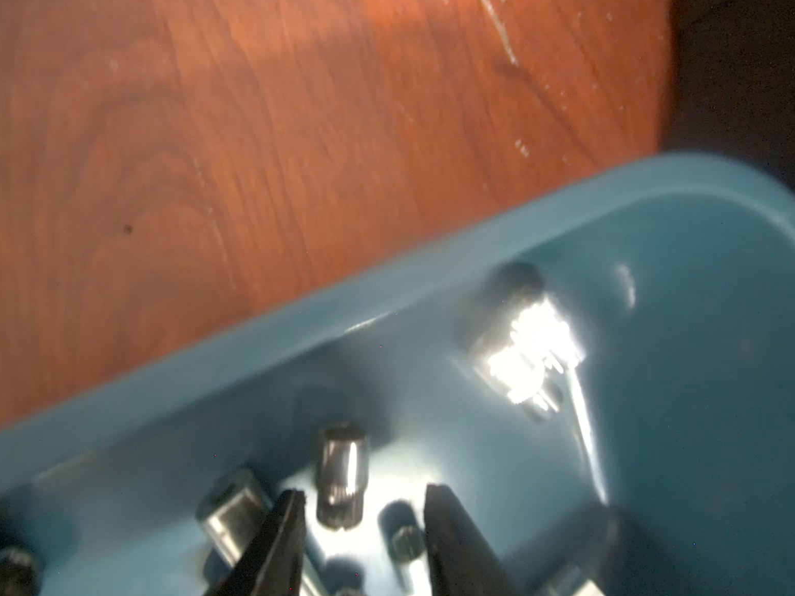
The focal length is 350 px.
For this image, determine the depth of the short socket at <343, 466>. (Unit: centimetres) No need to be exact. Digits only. 10
